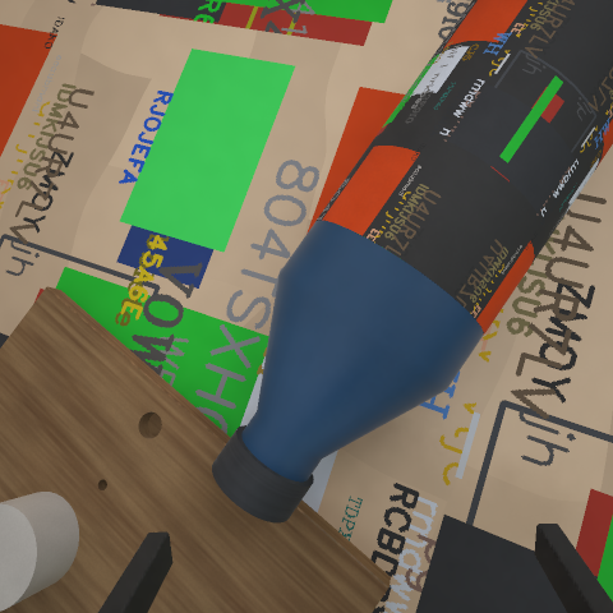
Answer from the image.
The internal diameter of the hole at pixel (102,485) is 4mm.
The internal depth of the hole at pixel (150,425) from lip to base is 6mm.
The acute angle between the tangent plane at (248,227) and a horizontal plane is 0 degrees.
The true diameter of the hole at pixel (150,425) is 11mm.
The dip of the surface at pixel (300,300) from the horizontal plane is 36 degrees.
